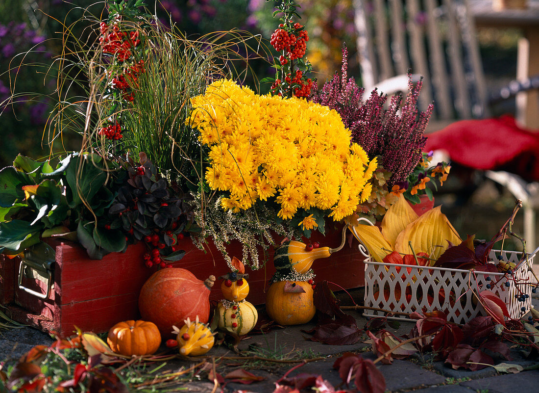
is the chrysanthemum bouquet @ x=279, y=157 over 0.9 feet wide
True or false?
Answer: true
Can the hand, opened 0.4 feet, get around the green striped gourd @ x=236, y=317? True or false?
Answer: true
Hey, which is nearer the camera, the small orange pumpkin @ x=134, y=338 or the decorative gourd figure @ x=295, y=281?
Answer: Should be the small orange pumpkin.
